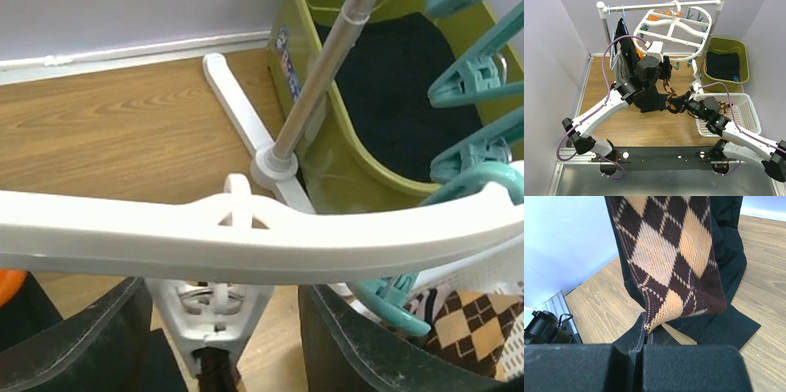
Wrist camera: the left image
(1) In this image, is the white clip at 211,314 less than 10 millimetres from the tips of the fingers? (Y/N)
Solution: N
